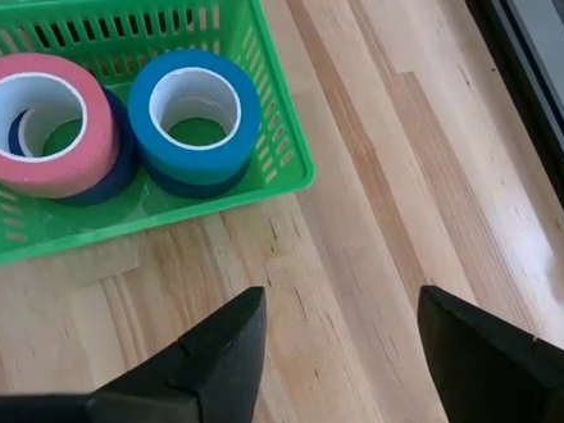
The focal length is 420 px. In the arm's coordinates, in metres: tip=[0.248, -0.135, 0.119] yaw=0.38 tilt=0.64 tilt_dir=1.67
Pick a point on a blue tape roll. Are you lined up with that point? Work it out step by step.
Blue tape roll: at (191, 85)
Spot straight below the gripper: (278, 322)
Error right in the image ≈ -0.053 m
Error up in the image ≈ 0.113 m
Image right, in the arm's axes = (cos(yaw), sin(yaw)) = (cos(0.38), sin(0.38)) = (0.929, 0.371)
Image up, in the arm's axes = (-sin(yaw), cos(yaw)) = (-0.371, 0.929)
Move = error right * image right + error up * image up = -0.053 * (0.929, 0.371) + 0.113 * (-0.371, 0.929) = (-0.091, 0.085) m
Target = tip + move = (0.248, -0.135) + (-0.091, 0.085) = (0.157, -0.050) m
Distance to move = sqrt((-0.091)^2 + 0.085^2) = 0.125 m
Lined up (within 0.02 m)? 0.125 >= 0.02, so no
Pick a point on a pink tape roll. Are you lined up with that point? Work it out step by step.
Pink tape roll: at (26, 81)
Spot straight below the gripper: (278, 322)
Error right in the image ≈ -0.123 m
Error up in the image ≈ 0.099 m
Image right, in the arm's axes = (cos(yaw), sin(yaw)) = (cos(0.38), sin(0.38)) = (0.929, 0.371)
Image up, in the arm's axes = (-sin(yaw), cos(yaw)) = (-0.371, 0.929)
Move = error right * image right + error up * image up = -0.123 * (0.929, 0.371) + 0.099 * (-0.371, 0.929) = (-0.151, 0.046) m
Target = tip + move = (0.248, -0.135) + (-0.151, 0.046) = (0.097, -0.089) m
Distance to move = sqrt((-0.151)^2 + 0.046^2) = 0.158 m
Lined up (within 0.02 m)? 0.158 >= 0.02, so no
